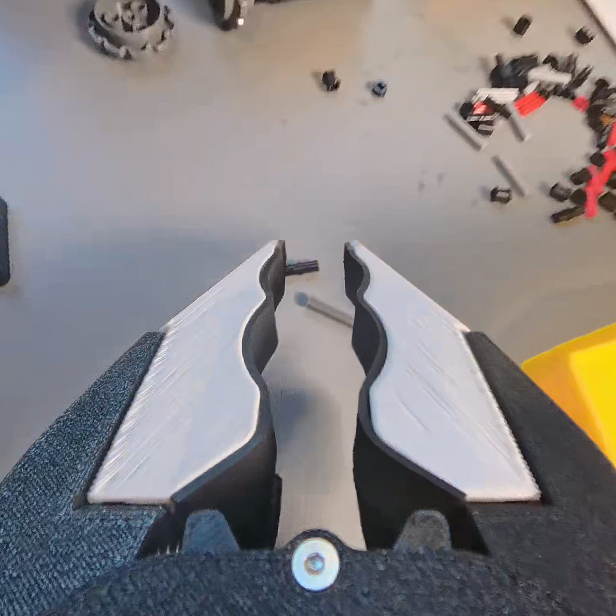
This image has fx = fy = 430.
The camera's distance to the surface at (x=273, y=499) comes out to 155 mm.
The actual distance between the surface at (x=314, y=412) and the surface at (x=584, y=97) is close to 230 mm.
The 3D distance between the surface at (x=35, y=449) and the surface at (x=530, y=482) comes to 79 mm.
